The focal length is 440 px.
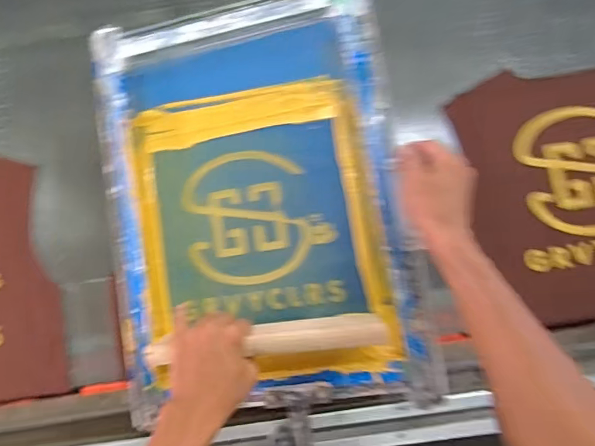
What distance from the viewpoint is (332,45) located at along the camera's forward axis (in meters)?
0.598

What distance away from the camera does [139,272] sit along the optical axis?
0.578 meters

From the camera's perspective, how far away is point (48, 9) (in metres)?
0.620

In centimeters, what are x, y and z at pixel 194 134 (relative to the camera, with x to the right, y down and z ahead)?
(-14.8, -12.6, 60.9)

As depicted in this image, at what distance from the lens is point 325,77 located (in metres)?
0.602

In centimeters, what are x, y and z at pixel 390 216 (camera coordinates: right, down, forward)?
(10.9, -0.8, 56.3)

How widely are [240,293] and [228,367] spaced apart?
0.166 meters

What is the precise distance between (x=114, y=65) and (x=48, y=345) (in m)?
0.409

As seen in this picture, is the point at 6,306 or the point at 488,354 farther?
the point at 6,306

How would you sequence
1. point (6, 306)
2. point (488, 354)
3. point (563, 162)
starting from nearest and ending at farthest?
point (488, 354), point (6, 306), point (563, 162)

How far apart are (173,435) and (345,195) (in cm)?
35.0

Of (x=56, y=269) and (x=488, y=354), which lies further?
(x=56, y=269)

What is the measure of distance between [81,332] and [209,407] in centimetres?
27.6

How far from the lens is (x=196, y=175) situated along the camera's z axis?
1.989 feet

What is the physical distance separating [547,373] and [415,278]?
0.575ft

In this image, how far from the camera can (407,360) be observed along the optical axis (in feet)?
1.810

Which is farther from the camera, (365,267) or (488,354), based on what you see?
(365,267)

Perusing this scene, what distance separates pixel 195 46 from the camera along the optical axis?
1.983 ft

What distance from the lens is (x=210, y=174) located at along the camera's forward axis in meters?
0.605

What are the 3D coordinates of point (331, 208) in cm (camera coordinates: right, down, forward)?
(4.1, -2.0, 59.6)

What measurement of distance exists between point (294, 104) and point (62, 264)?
0.400m

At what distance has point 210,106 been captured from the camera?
0.617 m

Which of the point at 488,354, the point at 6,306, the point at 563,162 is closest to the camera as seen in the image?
the point at 488,354
